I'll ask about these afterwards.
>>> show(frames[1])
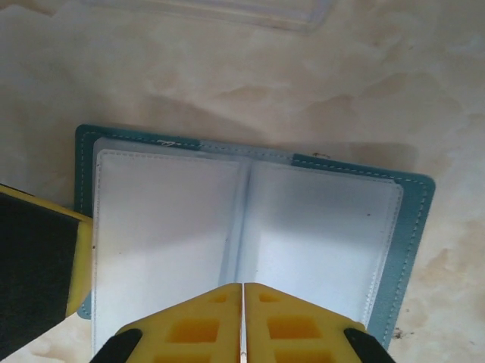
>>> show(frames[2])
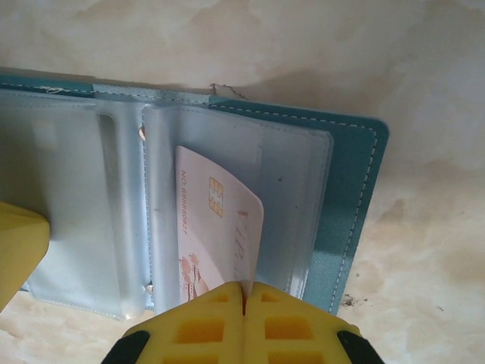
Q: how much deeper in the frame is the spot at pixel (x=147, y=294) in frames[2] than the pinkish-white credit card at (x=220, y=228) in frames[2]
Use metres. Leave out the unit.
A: 0.040
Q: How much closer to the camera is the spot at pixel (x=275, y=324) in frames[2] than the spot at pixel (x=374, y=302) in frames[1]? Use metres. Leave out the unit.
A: 0.066
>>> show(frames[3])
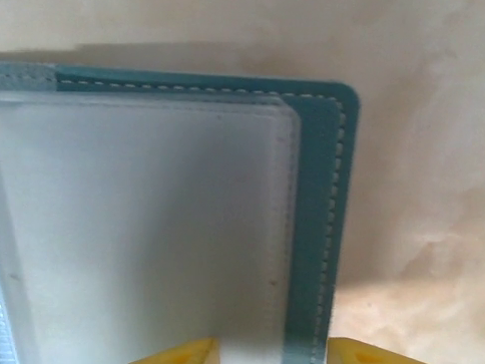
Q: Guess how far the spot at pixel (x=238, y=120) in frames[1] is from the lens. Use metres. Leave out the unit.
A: 0.134
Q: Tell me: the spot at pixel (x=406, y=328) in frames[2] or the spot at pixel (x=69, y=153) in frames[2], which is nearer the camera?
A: spot at pixel (x=69, y=153) in frames[2]
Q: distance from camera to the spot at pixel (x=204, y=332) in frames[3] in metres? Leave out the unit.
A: 0.102
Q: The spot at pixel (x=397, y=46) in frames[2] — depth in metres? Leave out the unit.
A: 0.091
